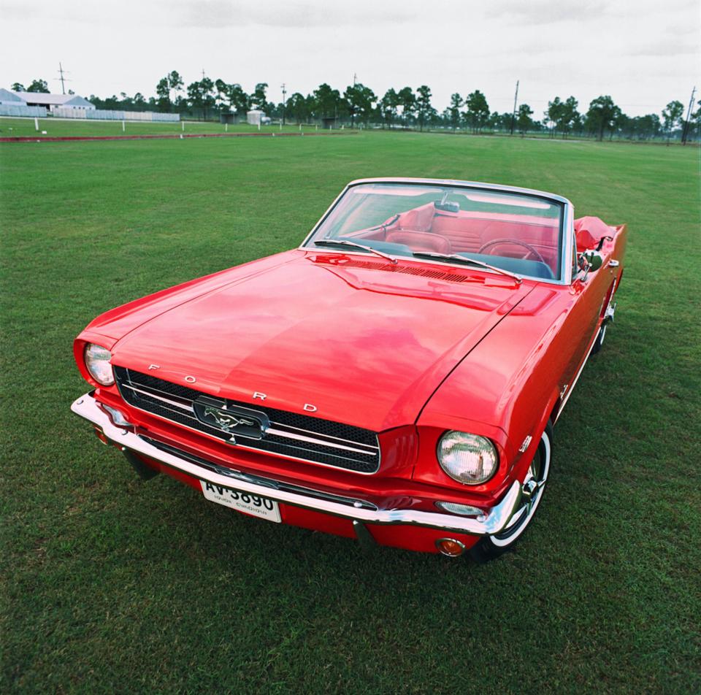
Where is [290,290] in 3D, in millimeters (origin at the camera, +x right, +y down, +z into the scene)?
(-298, -287, 2689)

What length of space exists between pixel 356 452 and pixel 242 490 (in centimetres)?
45

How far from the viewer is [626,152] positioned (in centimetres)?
3956

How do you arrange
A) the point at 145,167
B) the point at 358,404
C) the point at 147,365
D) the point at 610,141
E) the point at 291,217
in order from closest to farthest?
the point at 358,404, the point at 147,365, the point at 291,217, the point at 145,167, the point at 610,141

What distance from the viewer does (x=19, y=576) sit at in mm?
2189

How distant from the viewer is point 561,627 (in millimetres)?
2012

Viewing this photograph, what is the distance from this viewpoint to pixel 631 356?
449 centimetres

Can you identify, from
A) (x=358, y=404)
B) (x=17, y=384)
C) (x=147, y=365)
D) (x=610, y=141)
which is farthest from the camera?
(x=610, y=141)

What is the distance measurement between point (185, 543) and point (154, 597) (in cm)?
30

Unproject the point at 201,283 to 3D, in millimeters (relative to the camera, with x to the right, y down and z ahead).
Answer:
(-819, -350, 2947)

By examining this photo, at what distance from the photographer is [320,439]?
6.19ft

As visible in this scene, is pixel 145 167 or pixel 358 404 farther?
pixel 145 167

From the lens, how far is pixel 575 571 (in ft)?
7.41

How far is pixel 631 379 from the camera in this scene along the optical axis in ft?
13.3

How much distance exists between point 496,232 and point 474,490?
6.90ft

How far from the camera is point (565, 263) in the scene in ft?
9.84

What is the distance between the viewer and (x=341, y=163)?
20500 mm

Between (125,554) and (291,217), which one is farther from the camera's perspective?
(291,217)

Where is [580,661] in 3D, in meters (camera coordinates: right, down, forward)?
(0.81, 1.11, 1.90)

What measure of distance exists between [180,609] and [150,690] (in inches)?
12.0

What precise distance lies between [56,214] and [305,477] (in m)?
8.98

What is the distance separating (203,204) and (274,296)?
881 centimetres

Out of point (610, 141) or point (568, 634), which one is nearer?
point (568, 634)
